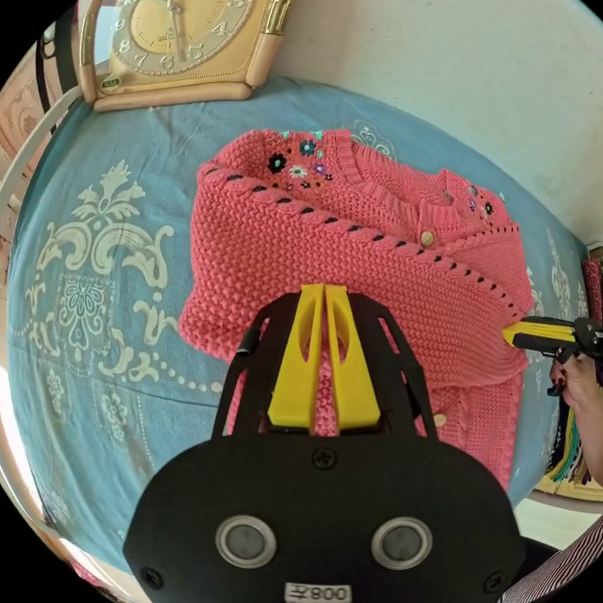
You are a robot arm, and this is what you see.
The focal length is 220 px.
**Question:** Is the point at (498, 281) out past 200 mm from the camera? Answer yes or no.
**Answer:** yes

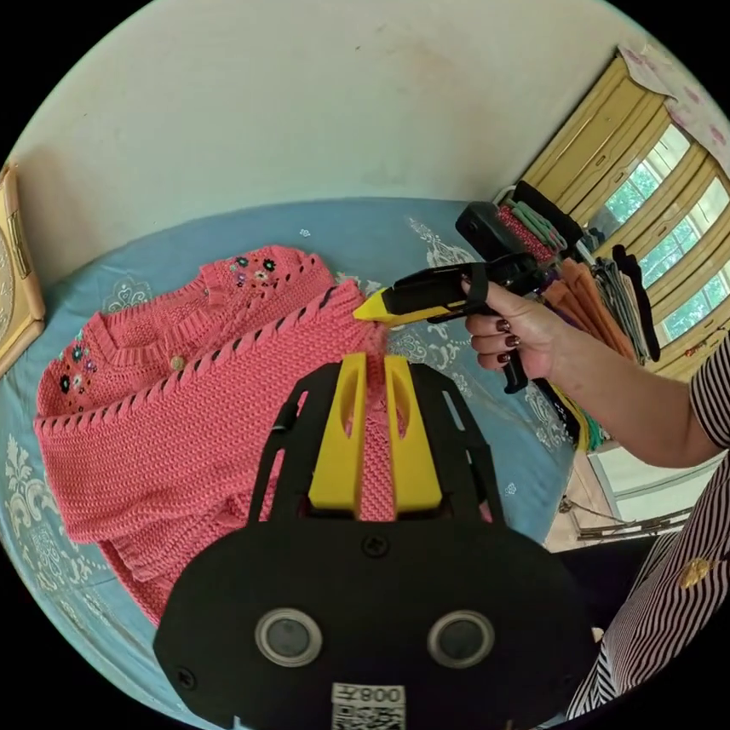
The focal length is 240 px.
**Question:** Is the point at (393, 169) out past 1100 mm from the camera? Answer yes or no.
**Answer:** no

